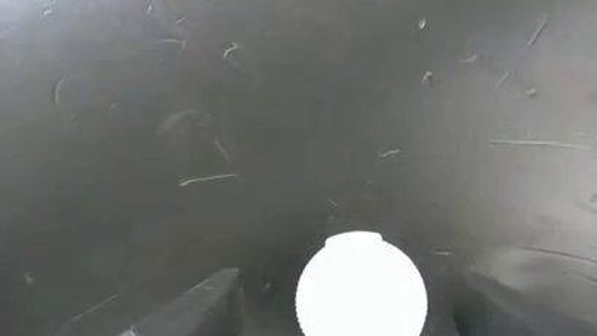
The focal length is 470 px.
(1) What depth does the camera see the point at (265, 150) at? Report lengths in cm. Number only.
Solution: 16.6
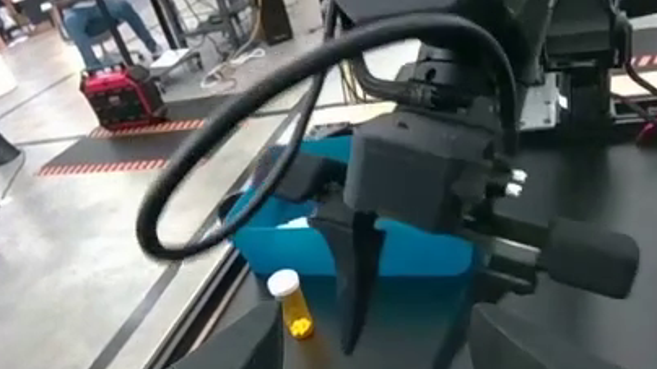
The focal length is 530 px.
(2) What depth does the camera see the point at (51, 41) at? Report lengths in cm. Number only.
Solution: 593.5
